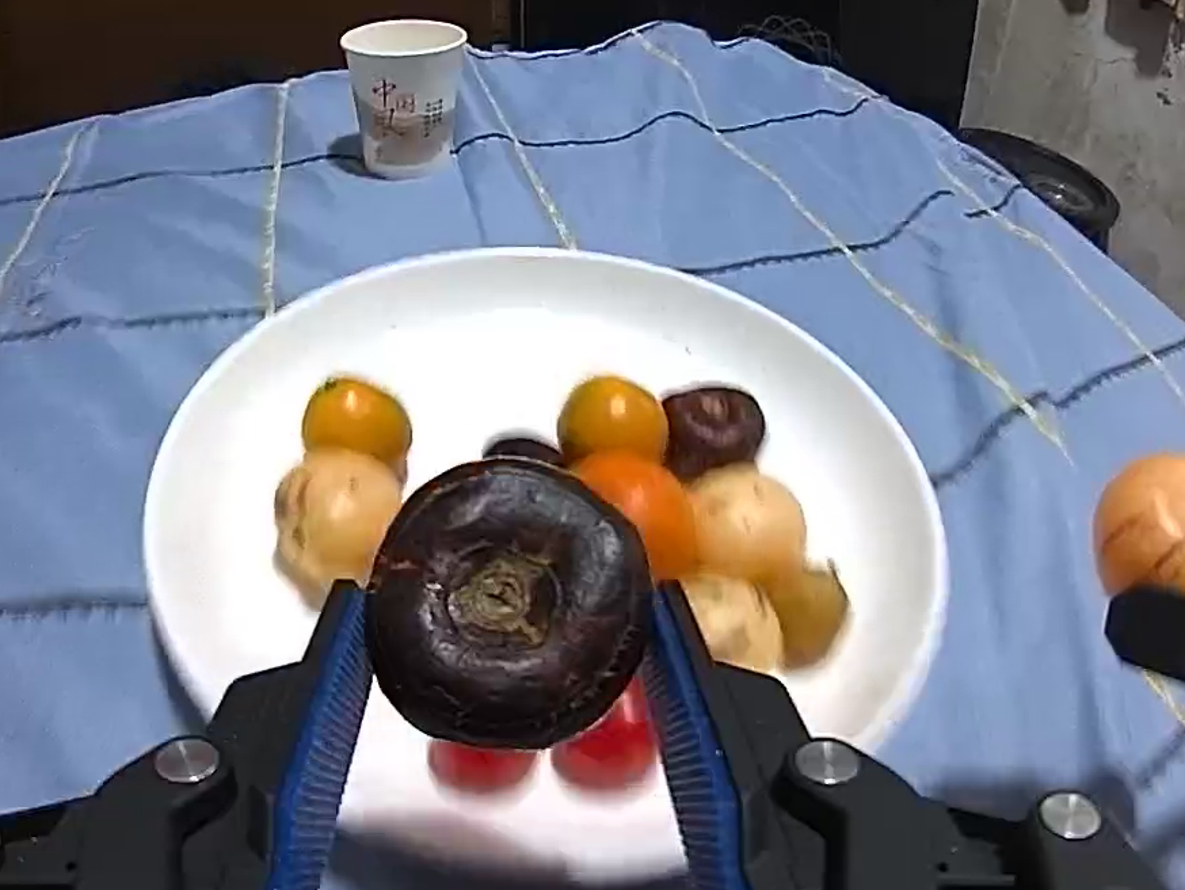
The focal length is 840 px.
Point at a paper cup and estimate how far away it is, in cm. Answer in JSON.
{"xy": [402, 97], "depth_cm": 44.9}
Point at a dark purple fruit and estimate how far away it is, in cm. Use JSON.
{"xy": [510, 603], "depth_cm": 11.2}
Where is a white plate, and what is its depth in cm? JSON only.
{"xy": [246, 440], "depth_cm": 28.2}
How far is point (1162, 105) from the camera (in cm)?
111.2
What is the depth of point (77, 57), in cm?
108.7
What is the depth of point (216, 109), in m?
0.56
